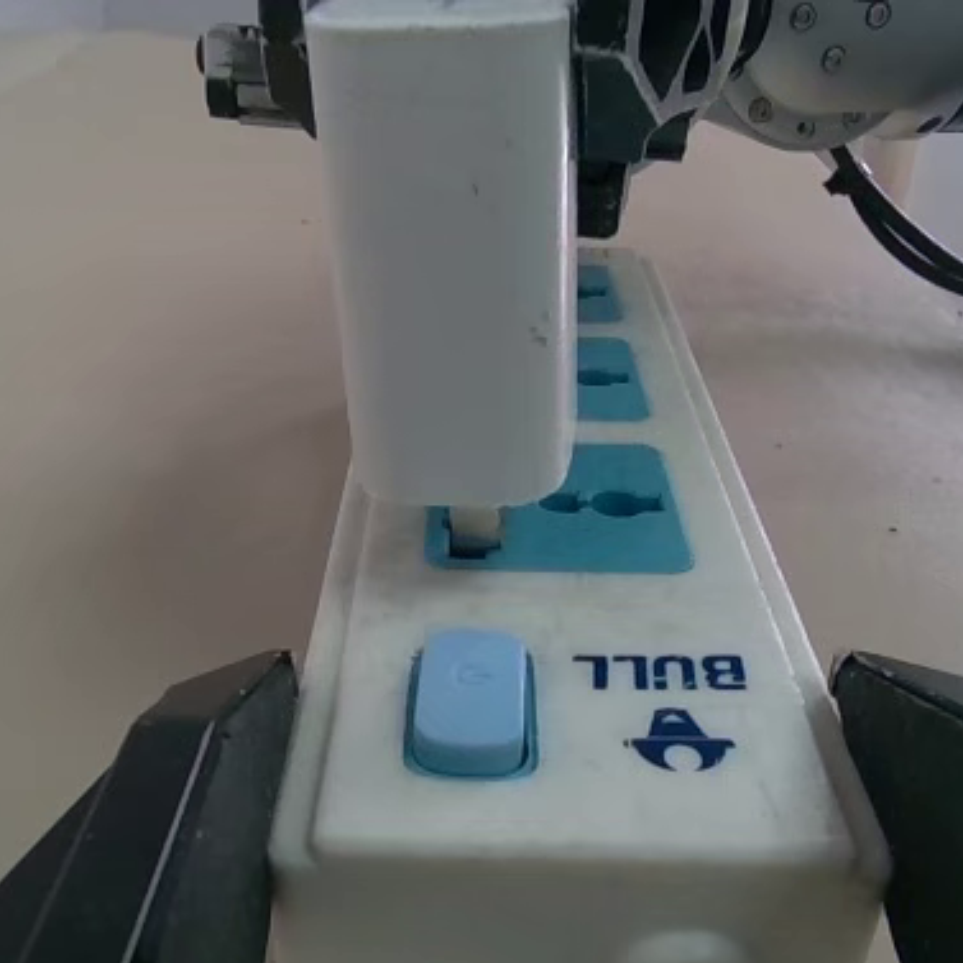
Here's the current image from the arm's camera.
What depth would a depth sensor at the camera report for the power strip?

approx. 0.086 meters

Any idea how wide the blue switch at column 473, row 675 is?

approx. 0.012 meters

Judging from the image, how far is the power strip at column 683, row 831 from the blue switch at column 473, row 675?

approx. 0.025 meters

